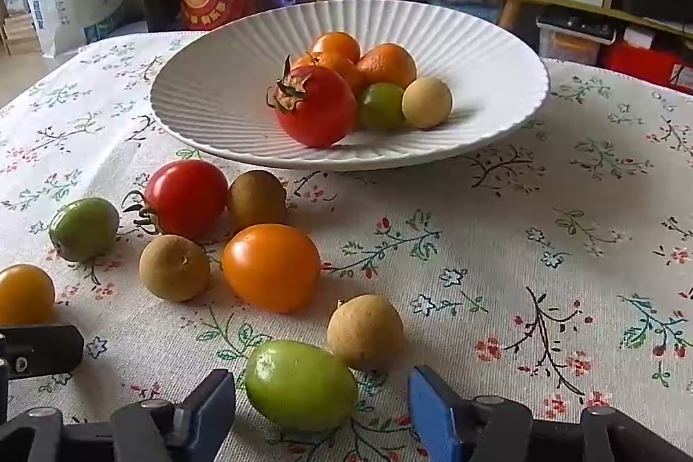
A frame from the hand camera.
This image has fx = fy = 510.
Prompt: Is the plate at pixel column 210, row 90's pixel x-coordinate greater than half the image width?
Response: No

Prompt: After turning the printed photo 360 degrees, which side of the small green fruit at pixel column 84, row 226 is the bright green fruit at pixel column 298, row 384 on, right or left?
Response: Right

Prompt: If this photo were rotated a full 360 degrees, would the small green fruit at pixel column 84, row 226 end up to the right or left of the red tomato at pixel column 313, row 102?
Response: Left

